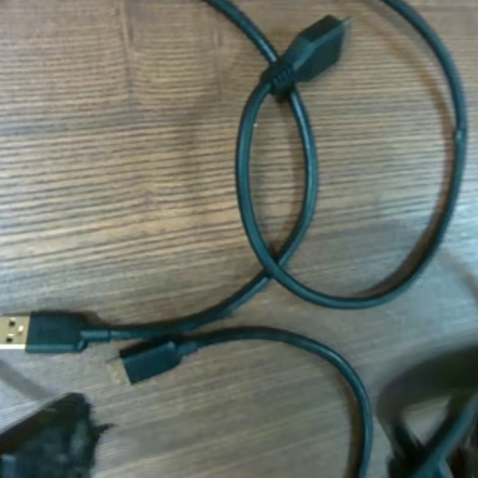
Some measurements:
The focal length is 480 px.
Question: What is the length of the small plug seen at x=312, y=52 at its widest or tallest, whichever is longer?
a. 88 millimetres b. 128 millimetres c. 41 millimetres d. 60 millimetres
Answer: c. 41 millimetres

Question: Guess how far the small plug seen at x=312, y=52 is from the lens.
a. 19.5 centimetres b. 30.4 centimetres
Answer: a. 19.5 centimetres

